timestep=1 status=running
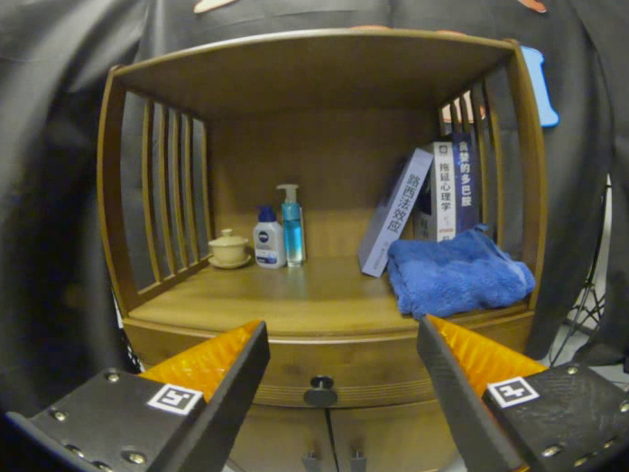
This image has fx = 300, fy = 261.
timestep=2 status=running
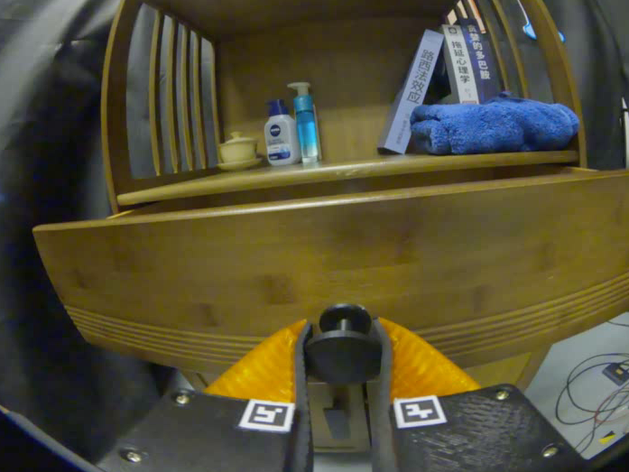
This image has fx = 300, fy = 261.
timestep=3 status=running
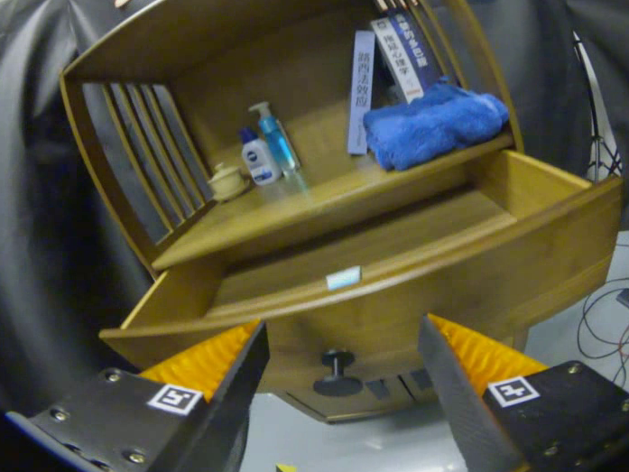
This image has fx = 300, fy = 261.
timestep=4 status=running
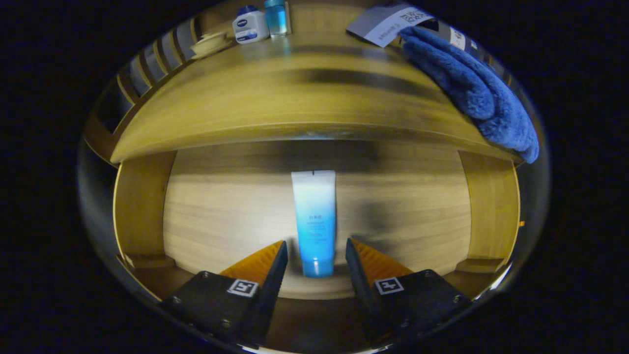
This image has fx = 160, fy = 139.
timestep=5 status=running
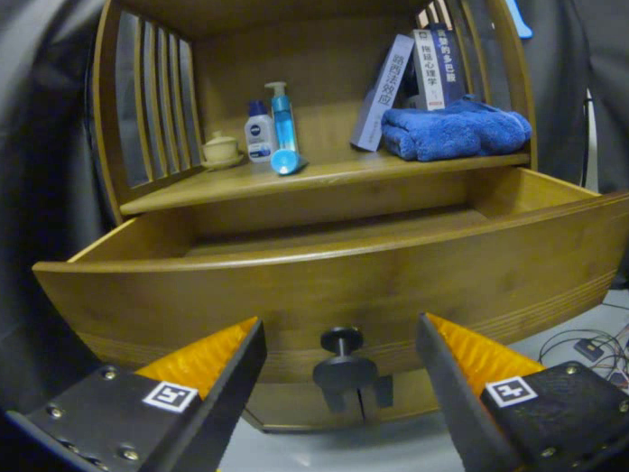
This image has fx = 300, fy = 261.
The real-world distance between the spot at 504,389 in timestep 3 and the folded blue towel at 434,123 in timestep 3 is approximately 34.0 centimeters.
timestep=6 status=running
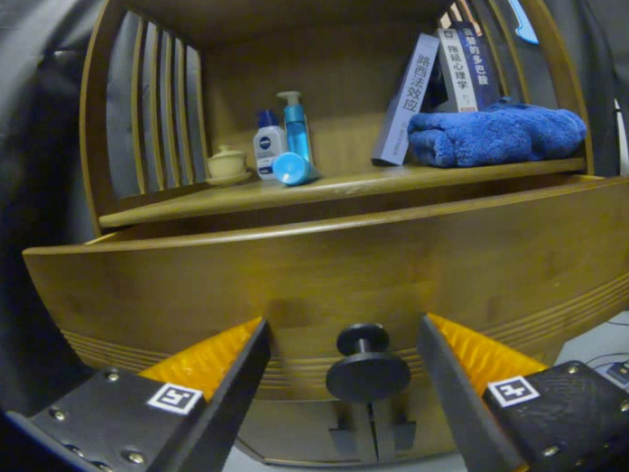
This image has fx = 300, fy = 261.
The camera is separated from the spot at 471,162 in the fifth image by 28.1 centimeters.
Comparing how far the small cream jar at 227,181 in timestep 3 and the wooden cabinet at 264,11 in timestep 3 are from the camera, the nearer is the wooden cabinet.
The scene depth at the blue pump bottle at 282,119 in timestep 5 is 52.5 centimeters.
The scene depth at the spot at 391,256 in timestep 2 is 15.5 centimeters.
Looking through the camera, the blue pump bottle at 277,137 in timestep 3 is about 59.1 centimeters away.
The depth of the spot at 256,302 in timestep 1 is 41.0 centimeters.
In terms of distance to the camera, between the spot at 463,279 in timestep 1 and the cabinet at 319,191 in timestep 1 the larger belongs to the cabinet at 319,191 in timestep 1.
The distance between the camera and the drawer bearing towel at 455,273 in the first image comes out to 30.7 centimeters.
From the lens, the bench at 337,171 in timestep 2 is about 24.8 centimeters away.
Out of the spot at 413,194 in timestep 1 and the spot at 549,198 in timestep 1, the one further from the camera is the spot at 549,198 in timestep 1.
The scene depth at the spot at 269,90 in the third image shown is 60.1 centimeters.
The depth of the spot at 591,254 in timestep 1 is 66.0 centimeters.
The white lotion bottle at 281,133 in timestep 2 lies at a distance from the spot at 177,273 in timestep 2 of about 39.6 centimeters.
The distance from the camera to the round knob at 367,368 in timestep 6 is 12.2 centimeters.
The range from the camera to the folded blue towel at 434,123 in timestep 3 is 31.4 centimeters.
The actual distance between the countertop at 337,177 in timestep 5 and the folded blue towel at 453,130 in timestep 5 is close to 14.0 centimeters.
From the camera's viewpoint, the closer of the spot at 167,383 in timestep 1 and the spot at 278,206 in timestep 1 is the spot at 167,383 in timestep 1.
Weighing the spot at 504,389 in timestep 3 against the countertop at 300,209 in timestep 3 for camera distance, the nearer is the spot at 504,389 in timestep 3.
